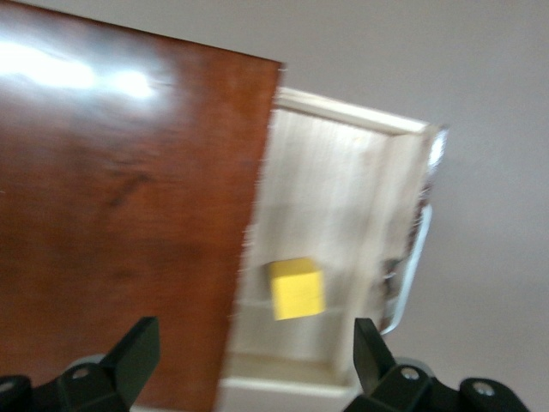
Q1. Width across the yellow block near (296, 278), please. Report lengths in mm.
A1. 55 millimeters

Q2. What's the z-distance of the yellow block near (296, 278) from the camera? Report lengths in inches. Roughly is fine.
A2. 14 inches

